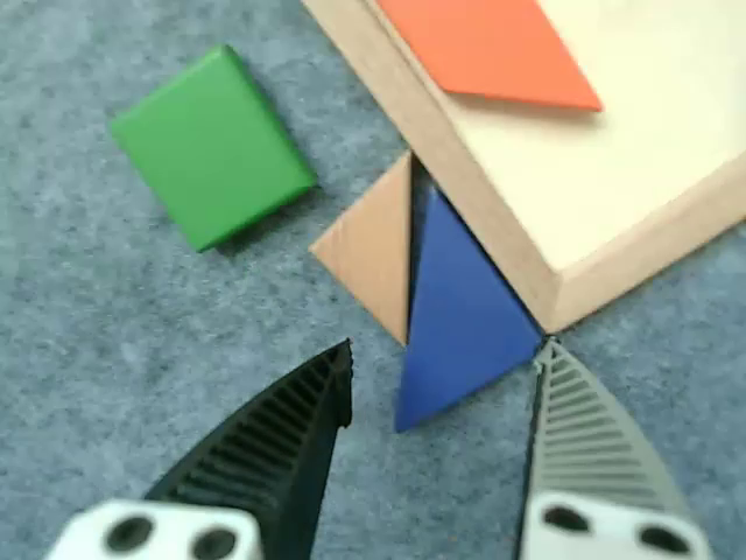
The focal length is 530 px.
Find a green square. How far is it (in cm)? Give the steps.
Position in the image: (211, 145)
Edge pixels: (155, 193), (275, 108)
Span in the image = sqrt((275 - 155)^2 + (193 - 108)^2) = 147 px
True span ≈ 3.5 cm
Depth = focal length * true span / span in the image = 530 * 3.5 / 147 = 12.6 cm
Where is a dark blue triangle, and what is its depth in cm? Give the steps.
Position in the image: (461, 316)
Edge pixels: (409, 300), (527, 309)
Span in the image = sqrt((527 - 409)^2 + (309 - 300)^2) = 118 px
True span ≈ 2.9 cm
Depth = focal length * true span / span in the image = 530 * 2.9 / 118 = 13.0 cm
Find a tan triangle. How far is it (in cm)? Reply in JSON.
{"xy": [373, 247], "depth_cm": 12.6}
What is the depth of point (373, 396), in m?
0.149
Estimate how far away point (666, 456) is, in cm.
14.6
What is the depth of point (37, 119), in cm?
13.1
